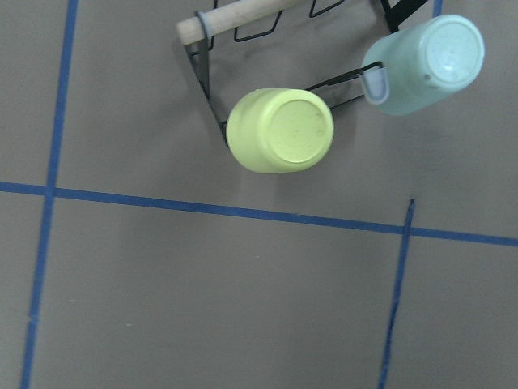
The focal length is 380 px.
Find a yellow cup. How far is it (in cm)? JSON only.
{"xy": [279, 129], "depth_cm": 26.2}
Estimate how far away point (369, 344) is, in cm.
45.1
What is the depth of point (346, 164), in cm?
43.5
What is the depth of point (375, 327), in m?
0.451
